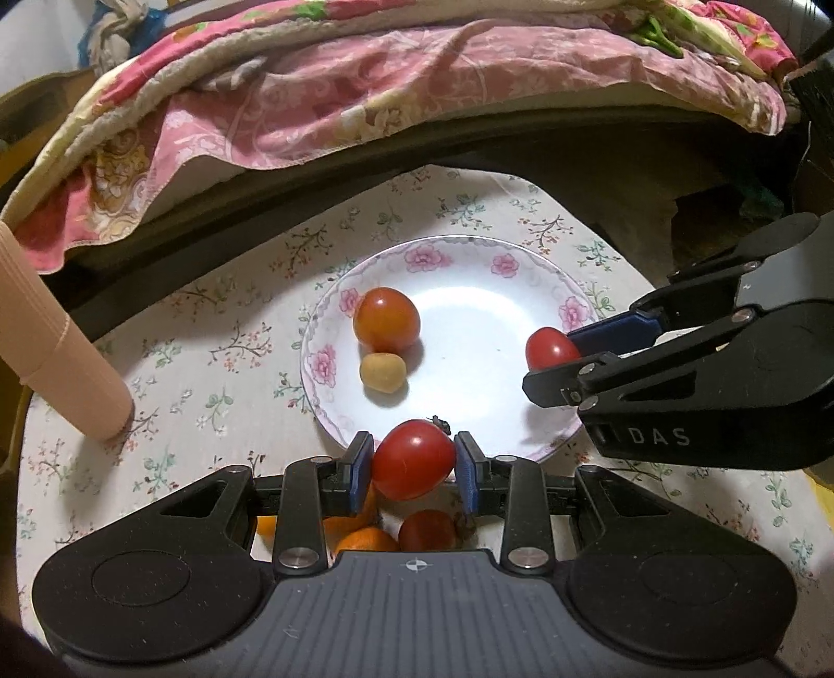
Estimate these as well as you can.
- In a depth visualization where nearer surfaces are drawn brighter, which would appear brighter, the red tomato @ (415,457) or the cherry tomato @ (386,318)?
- The red tomato
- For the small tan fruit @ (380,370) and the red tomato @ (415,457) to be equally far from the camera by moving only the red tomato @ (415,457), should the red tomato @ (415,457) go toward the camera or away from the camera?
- Away from the camera
